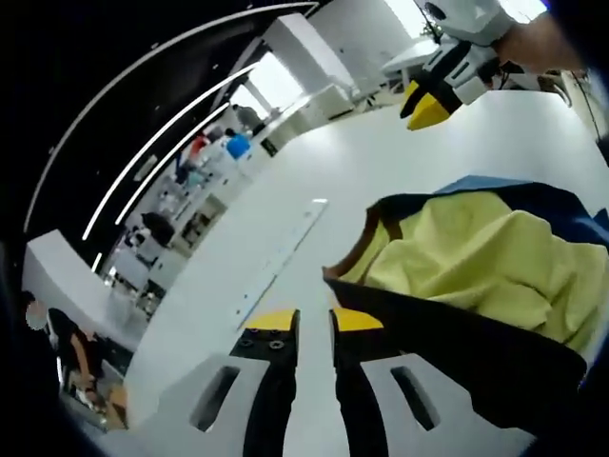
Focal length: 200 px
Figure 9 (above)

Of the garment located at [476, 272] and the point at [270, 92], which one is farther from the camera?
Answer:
The point at [270, 92].
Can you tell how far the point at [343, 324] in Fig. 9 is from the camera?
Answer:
Around 9.1 centimeters.
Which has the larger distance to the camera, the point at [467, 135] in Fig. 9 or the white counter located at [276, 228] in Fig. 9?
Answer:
The white counter located at [276, 228] in Fig. 9.
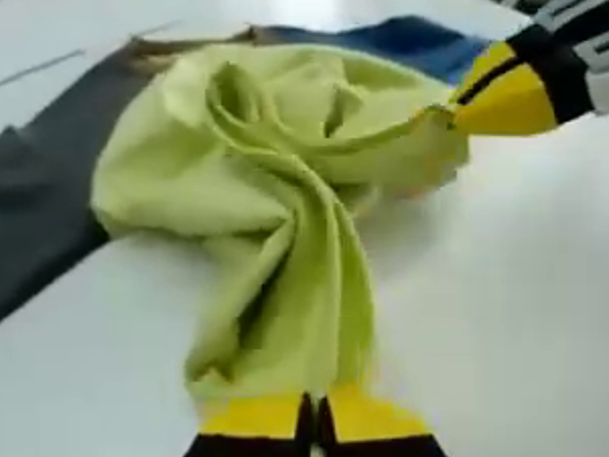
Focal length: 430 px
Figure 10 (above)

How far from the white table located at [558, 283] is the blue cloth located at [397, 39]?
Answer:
Around 28.3 centimeters.
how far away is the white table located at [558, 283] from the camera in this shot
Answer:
Around 18.6 centimeters.
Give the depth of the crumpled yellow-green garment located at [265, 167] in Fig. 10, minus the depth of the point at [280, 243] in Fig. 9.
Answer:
-21.4 centimeters.
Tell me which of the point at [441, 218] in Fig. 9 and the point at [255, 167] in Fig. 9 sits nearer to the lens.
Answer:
The point at [441, 218] in Fig. 9.
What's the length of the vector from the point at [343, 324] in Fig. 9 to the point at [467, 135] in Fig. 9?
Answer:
Around 38.2 centimeters.
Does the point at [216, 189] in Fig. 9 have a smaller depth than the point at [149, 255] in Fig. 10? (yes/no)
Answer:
No.
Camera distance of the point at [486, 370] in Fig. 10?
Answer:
Around 15.6 centimeters.
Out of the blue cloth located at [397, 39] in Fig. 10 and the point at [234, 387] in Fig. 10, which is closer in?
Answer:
The point at [234, 387] in Fig. 10.
